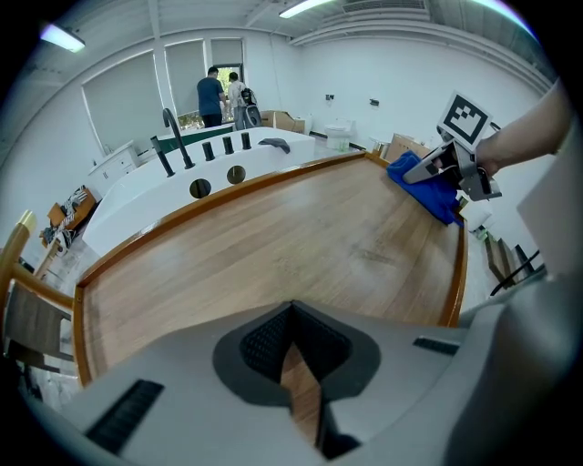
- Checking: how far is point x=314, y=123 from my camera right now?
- 301.8 centimeters
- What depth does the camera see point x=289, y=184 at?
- 20.5 centimeters
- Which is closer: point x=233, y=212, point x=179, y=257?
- Point x=179, y=257
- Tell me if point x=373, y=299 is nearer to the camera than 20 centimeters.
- Yes
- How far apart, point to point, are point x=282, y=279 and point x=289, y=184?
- 14.6 centimeters
